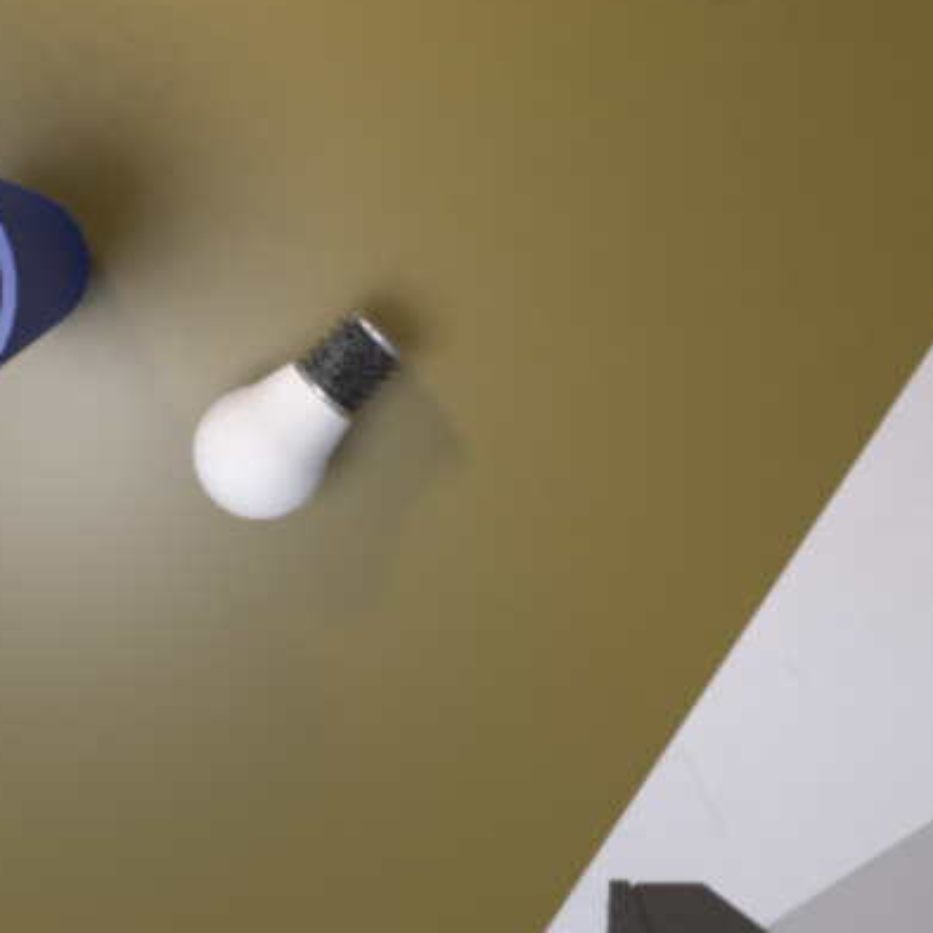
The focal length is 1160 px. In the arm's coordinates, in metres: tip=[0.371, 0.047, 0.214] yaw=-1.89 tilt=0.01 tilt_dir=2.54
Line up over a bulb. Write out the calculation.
Bulb: at (292, 420)
Where the gripper would land: (349, 417)
Gap right in the picture ≈ -0.016 m
Gap up in the picture ≈ 0.002 m
Picture right, in the arm's axes = (cos(yaw), sin(yaw)) = (cos(-1.89), sin(-1.89)) = (-0.314, -0.949)
Picture up, in the arm's axes = (-sin(yaw), cos(yaw)) = (0.949, -0.314)
Move = gap right × picture right + gap up × picture up = -0.016 × (-0.314, -0.949) + 0.002 × (0.949, -0.314) = (0.007, 0.015) m
Target = tip + move = (0.371, 0.047) + (0.007, 0.015) = (0.378, 0.062) m
Length of the move = √(0.007² + 0.015²) = 0.017 m
Lined up before the move (within 0.02 m)? 0.017 < 0.02, so yes
